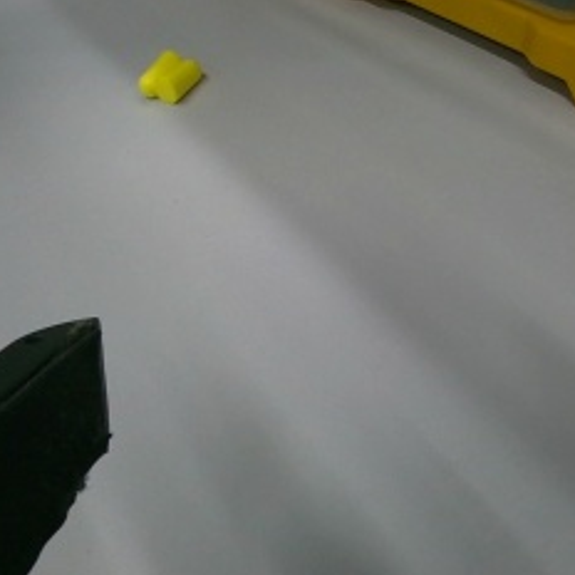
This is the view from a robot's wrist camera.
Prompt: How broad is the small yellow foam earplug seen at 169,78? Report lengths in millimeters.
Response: Roughly 25 millimeters.

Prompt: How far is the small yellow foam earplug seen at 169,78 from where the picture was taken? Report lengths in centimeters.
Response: Looks like 24.5 centimeters.

